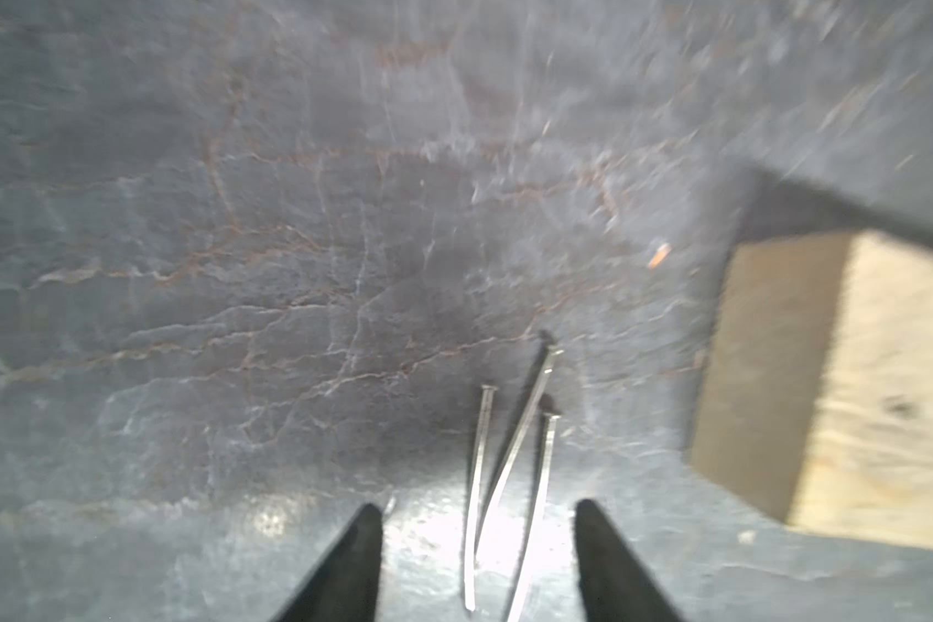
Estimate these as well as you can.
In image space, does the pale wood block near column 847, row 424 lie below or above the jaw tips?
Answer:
The pale wood block near column 847, row 424 appears above the jaw tips in the frame.
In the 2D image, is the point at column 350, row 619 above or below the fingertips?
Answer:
The point at column 350, row 619 appears below the fingertips in the 2D image.
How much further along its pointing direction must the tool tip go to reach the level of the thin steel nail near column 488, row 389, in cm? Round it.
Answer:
Approximately 3 centimetres.
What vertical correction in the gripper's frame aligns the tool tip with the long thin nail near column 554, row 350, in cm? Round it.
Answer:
Go 2 centimetres up.
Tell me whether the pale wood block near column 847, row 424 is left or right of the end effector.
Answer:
Right, I think.
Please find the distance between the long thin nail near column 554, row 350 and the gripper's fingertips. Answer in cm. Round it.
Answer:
Roughly 6 centimetres.
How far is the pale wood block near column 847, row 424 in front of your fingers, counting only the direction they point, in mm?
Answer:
Still 16 millimetres.
